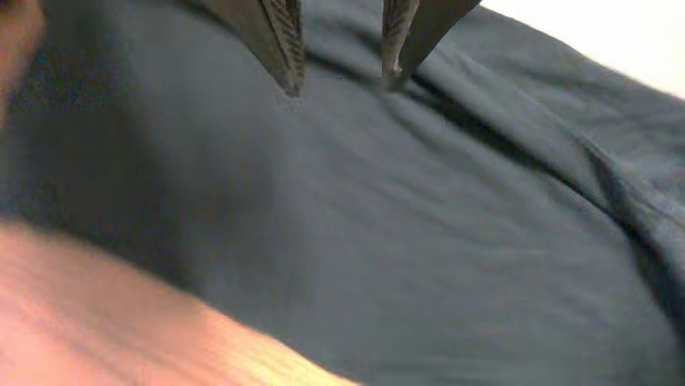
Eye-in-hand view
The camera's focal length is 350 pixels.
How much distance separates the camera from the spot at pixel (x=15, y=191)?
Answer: 8.9 in
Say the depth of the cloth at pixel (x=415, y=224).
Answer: 8.9 in
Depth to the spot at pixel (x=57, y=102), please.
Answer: 8.7 in
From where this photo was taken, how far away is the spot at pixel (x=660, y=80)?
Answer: 8.4 in
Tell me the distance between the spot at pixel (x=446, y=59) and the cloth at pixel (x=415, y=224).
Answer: 4.1 in
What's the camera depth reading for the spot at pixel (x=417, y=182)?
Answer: 8.8 in
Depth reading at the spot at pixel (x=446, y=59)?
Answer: 8.5 in
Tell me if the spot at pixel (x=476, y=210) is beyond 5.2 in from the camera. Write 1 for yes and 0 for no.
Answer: 1
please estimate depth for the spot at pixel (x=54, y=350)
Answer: 9.4 in
